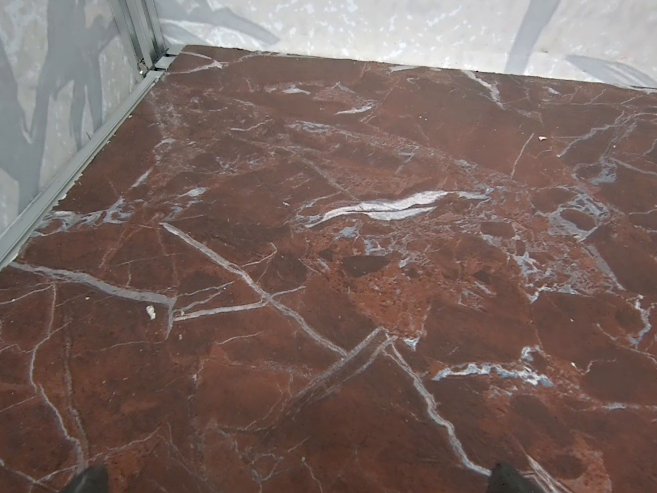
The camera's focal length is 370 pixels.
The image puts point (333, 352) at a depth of nineteen centimetres.
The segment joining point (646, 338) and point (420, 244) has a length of twelve centimetres.
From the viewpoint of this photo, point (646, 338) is twenty centimetres away.
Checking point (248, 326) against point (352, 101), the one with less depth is point (248, 326).
